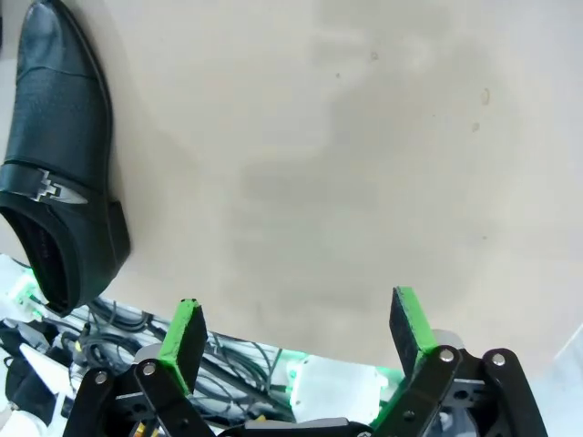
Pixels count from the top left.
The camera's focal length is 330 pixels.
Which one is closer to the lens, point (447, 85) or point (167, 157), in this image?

Of point (167, 157) and point (447, 85), the one nearer the lens is point (447, 85).

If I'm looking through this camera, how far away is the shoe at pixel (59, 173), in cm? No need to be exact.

The camera sees the shoe at pixel (59, 173) at a depth of 21 centimeters.

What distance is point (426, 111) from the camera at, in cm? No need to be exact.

Along the camera's viewing axis, point (426, 111) is 20 centimeters out.

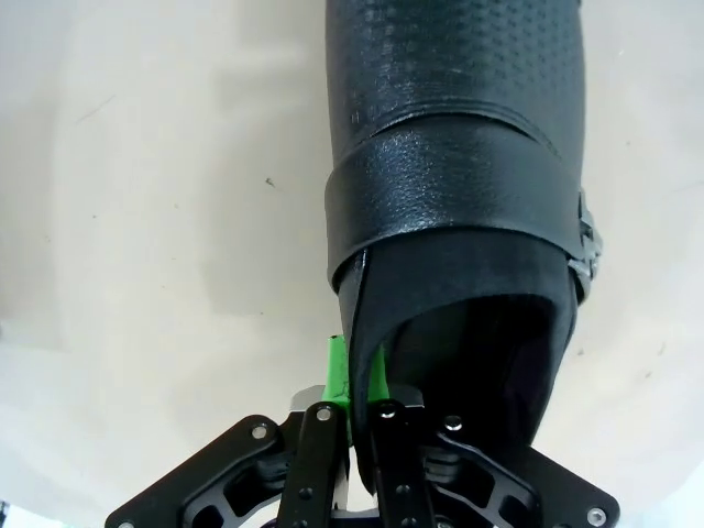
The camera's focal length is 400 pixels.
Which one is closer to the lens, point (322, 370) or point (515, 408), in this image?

Of point (515, 408) and point (322, 370), the one nearer the lens is point (515, 408).

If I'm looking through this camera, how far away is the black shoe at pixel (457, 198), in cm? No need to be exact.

The camera sees the black shoe at pixel (457, 198) at a depth of 9 centimeters.

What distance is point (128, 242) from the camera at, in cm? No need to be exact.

Along the camera's viewing axis, point (128, 242) is 17 centimeters out.

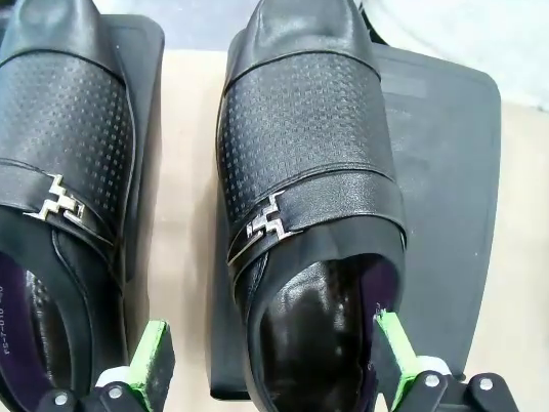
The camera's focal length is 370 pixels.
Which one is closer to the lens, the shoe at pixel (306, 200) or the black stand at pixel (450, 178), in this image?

Of the black stand at pixel (450, 178) and the shoe at pixel (306, 200), the one nearer the lens is the shoe.

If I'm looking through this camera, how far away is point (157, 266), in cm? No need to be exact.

The camera sees point (157, 266) at a depth of 30 centimeters.

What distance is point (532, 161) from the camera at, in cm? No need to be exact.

Along the camera's viewing axis, point (532, 161) is 39 centimeters out.

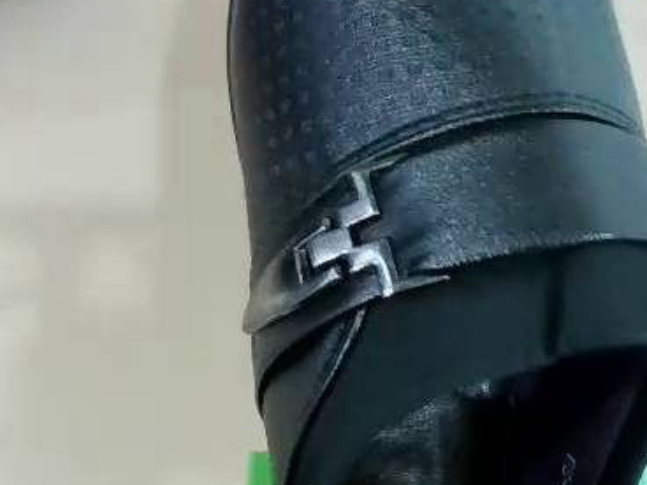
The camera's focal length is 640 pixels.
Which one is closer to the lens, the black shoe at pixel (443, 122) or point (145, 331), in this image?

Of point (145, 331) and the black shoe at pixel (443, 122), the one nearer the lens is the black shoe at pixel (443, 122).

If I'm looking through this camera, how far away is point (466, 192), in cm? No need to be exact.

The camera sees point (466, 192) at a depth of 9 centimeters.

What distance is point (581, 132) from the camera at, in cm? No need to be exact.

Along the camera's viewing axis, point (581, 132) is 9 centimeters out.

